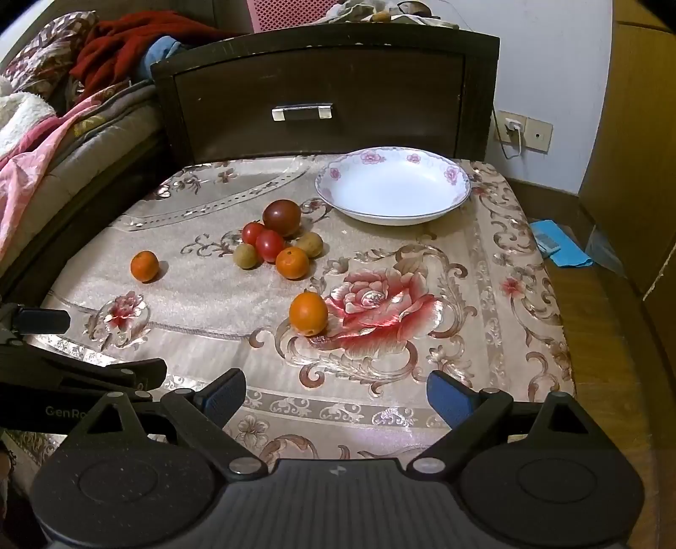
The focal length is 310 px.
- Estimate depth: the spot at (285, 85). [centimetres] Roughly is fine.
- That's 38cm.
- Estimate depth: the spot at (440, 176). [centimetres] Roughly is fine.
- That's 37cm.
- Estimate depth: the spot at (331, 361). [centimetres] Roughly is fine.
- That's 23cm.
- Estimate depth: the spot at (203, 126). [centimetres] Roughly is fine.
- That's 45cm.
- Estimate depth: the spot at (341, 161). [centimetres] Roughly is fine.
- That's 39cm.
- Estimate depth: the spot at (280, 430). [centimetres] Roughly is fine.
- That's 20cm.
